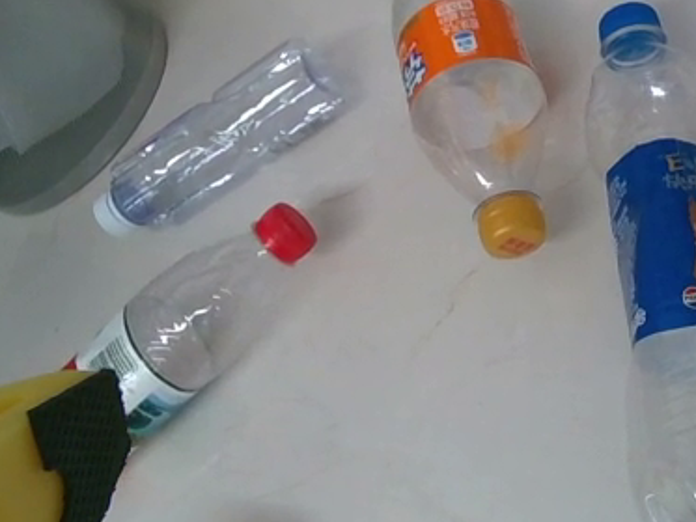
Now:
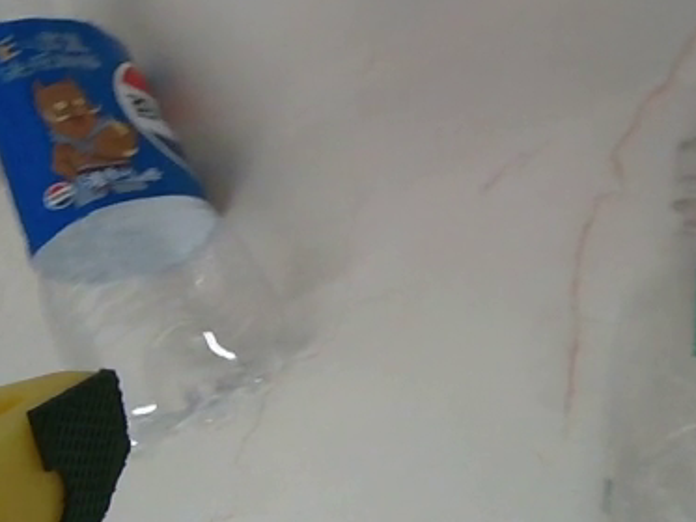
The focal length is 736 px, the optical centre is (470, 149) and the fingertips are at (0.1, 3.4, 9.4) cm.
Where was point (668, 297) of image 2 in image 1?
out of view
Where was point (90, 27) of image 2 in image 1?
out of view
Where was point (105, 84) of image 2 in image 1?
out of view
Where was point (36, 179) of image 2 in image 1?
[675, 275]
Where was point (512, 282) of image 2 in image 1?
out of view
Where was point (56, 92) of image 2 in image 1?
out of view
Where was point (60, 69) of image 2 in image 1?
out of view
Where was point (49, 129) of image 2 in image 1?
[695, 239]
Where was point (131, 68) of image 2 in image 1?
out of view
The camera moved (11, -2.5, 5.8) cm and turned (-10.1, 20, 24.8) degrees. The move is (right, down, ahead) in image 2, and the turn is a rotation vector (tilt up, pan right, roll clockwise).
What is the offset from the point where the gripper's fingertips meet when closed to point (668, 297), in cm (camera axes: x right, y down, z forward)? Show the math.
In image 1: out of view, so can't triangulate
Depth ≈ 21.6 cm
Right of the camera = (x − centre x) × depth / focal length = (668 − 470) × 21.6 / 736 = 5.8 cm
Down from the camera = (y − centre y) × depth / focal length = (297 − 149) × 21.6 / 736 = 4.3 cm
Offset = (right, down, depth) − fingertips = (5.8, 4.3, 21.6) − (0.1, 3.4, 9.4) = (5.7, 0.9, 12.2) cm
Would closing now pinch that exact spot? no
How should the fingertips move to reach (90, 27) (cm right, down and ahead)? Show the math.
In image 1: out of view, so can't triangulate
Depth ≈ 25.2 cm
Right of the camera = (x − centre x) × depth / focal length = (90 − 470) × 25.2 / 736 = -13.0 cm
Down from the camera = (y − centre y) × depth / focal length = (27 − 149) × 25.2 / 736 = -4.2 cm
Offset = (right, down, depth) − fingertips = (-13.0, -4.2, 25.2) − (0.1, 3.4, 9.4) = (-13.1, -7.6, 15.8) cm
Would closing now pinch that exact spot? no
